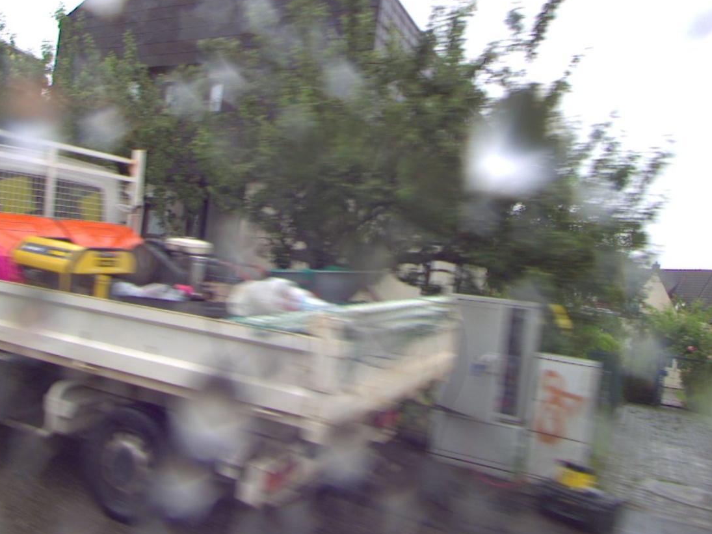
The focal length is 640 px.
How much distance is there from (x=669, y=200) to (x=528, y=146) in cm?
128

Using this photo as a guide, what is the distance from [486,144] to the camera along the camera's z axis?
711cm

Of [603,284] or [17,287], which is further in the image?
[603,284]

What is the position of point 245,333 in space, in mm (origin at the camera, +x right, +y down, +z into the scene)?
(-546, 316, 3113)

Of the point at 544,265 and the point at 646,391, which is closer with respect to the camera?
the point at 544,265

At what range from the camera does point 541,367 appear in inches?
230

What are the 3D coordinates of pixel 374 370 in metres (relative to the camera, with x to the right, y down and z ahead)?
(0.08, 0.51, 3.30)

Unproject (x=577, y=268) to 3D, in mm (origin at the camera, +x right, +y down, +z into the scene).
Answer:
(2293, 15, 6967)

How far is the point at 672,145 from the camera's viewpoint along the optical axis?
18.0 feet

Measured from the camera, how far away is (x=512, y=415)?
5670 mm

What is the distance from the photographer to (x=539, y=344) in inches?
228

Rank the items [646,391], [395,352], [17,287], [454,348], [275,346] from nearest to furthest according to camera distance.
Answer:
[275,346], [395,352], [17,287], [454,348], [646,391]

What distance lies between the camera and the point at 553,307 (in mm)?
5800

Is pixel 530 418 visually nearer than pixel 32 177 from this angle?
No

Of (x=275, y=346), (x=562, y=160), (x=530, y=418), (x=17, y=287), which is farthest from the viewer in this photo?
(x=562, y=160)

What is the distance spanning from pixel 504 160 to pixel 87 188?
362 centimetres

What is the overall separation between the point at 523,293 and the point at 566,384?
2.87 ft

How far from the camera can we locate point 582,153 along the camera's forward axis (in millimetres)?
7592

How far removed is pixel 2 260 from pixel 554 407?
4.42 m

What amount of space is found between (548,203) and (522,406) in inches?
66.9

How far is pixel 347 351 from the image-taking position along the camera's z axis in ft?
9.49

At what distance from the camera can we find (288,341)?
3.02m

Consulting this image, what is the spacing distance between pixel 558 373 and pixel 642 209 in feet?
5.34
